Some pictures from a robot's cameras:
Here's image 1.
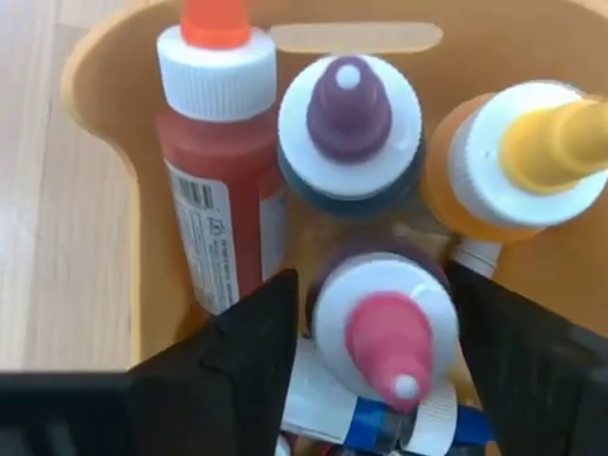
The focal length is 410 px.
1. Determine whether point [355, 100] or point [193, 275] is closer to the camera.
Of point [355, 100] and point [193, 275], the lower depth value goes to point [355, 100].
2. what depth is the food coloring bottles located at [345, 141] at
Measured from the camera, the food coloring bottles located at [345, 141] is 0.075 m away.
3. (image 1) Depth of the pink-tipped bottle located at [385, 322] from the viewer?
The pink-tipped bottle located at [385, 322] appears at a camera distance of 0.073 m.
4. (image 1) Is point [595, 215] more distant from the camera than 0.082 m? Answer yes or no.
yes
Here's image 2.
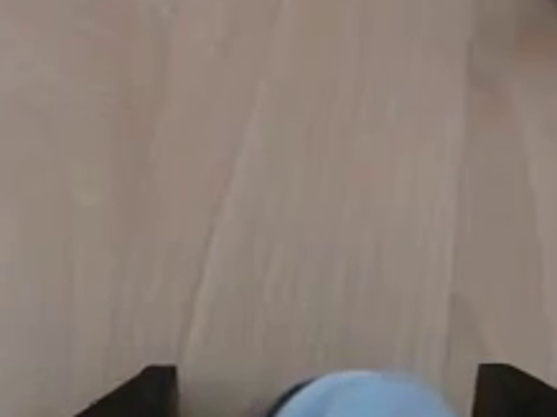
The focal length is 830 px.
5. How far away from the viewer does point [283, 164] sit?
By my estimate, point [283, 164] is 0.121 m from the camera.
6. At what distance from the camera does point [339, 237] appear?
The estimated depth of point [339, 237] from the camera is 0.120 m.
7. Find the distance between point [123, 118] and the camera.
The distance from the camera to point [123, 118] is 0.118 m.
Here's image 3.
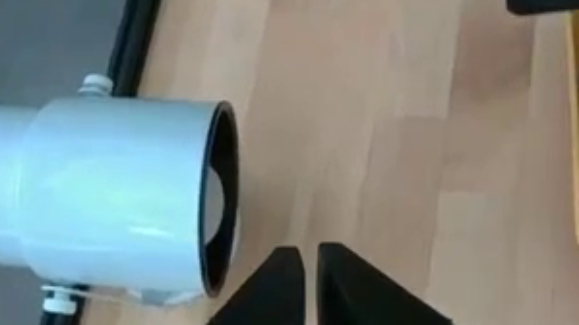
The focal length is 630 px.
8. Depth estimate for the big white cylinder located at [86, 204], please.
The estimated depth of the big white cylinder located at [86, 204] from the camera is 0.297 m.
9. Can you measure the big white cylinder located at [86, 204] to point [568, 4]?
A straight line from the big white cylinder located at [86, 204] to point [568, 4] would be 0.222 m long.
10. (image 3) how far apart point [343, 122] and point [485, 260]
A straight line from point [343, 122] to point [485, 260] would be 0.128 m long.
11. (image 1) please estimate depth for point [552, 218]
Point [552, 218] has a depth from the camera of 0.075 m.
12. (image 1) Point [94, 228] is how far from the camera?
The estimated depth of point [94, 228] from the camera is 0.187 m.
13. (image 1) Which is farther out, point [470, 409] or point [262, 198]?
Out of point [470, 409] and point [262, 198], the one further from the camera is point [470, 409].
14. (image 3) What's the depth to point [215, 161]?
Relative to the camera, point [215, 161] sits at a depth of 0.351 m.
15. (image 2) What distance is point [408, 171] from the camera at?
The scene depth at point [408, 171] is 0.125 m.
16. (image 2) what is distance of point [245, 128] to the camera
The depth of point [245, 128] is 0.121 m.
